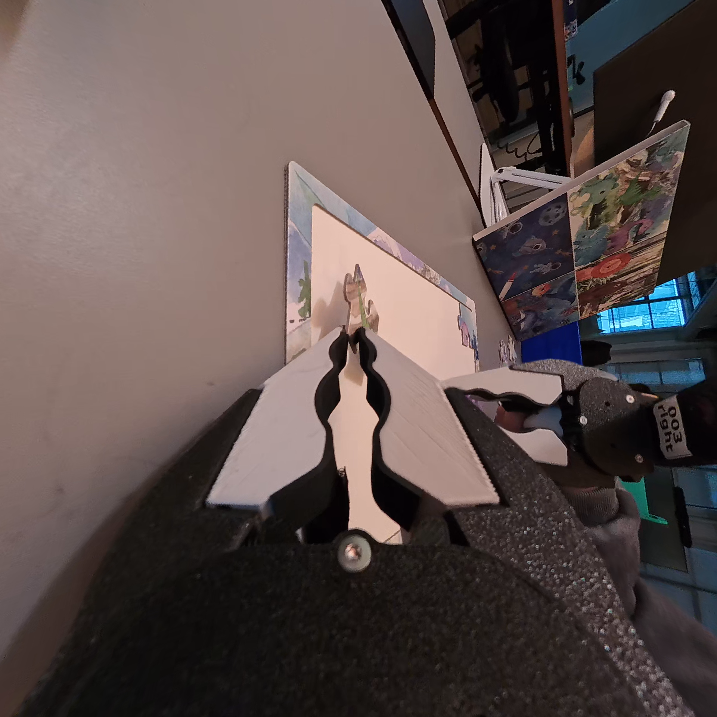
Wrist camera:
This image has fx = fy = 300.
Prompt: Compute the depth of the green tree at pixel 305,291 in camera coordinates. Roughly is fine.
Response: Maybe 15 cm.

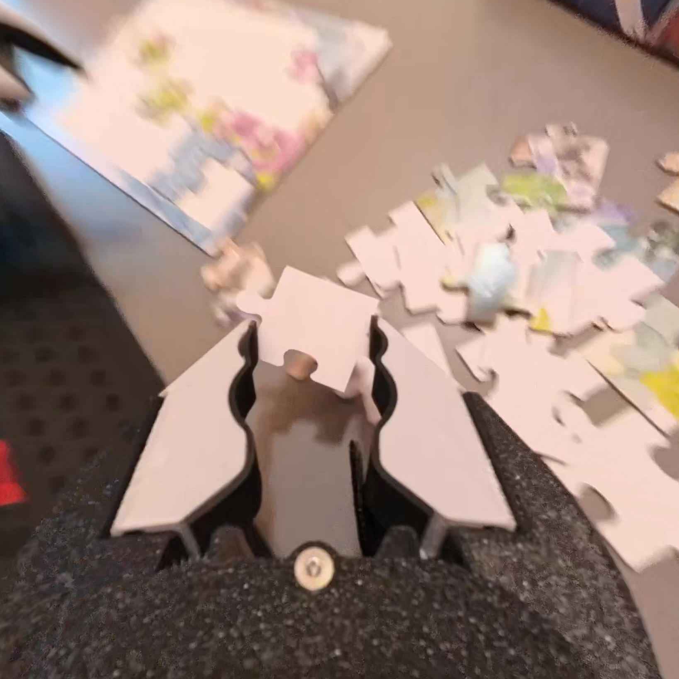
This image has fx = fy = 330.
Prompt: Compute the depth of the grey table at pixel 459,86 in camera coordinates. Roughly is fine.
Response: Maybe 24 cm.

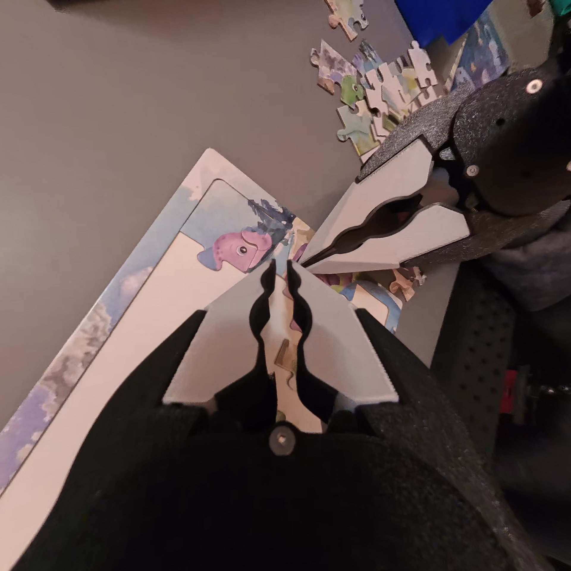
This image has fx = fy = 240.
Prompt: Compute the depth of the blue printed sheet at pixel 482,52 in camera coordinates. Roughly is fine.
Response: Maybe 41 cm.

